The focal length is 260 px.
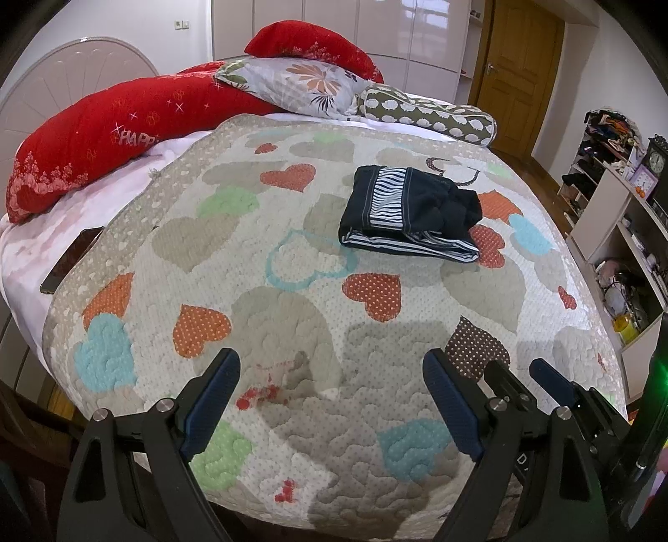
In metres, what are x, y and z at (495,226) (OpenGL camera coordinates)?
(0.257, 0.085, -0.338)

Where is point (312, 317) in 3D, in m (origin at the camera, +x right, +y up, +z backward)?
(-0.017, -0.034, -0.231)

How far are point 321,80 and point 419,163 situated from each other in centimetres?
45.2

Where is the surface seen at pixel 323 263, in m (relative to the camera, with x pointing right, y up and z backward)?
(-0.009, 0.018, -0.274)

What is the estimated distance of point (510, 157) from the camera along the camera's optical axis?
222.2 centimetres

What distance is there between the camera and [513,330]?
0.227m

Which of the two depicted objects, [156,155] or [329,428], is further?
[156,155]

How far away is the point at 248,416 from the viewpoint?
17.1cm

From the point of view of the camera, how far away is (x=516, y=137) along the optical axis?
6.678 ft

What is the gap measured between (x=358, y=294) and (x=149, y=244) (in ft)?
0.940

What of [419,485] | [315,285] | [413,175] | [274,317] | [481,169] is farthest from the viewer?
[481,169]

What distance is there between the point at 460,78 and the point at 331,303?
2866 mm

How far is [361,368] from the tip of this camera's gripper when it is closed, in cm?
8.5

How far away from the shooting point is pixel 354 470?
0.151m

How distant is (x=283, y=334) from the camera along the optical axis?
0.219m

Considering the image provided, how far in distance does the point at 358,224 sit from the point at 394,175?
98 millimetres

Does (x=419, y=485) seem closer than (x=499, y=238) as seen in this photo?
Yes

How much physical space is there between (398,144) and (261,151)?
308 mm

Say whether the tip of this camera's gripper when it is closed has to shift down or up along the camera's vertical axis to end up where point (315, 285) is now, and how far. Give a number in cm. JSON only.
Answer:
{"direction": "up", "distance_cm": 3.0}

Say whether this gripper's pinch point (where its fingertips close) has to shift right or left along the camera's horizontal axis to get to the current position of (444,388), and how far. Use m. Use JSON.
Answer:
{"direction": "right", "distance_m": 0.046}

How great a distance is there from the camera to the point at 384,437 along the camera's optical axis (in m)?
0.166

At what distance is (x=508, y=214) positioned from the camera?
358 mm

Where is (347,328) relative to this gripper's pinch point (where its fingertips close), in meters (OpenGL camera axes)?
(0.015, -0.008, -0.095)

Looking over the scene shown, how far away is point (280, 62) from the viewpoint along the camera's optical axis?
0.554 metres

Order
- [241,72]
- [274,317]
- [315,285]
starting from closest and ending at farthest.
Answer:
[274,317], [315,285], [241,72]

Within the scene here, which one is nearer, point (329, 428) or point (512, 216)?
point (329, 428)

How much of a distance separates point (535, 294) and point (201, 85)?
88.2 centimetres
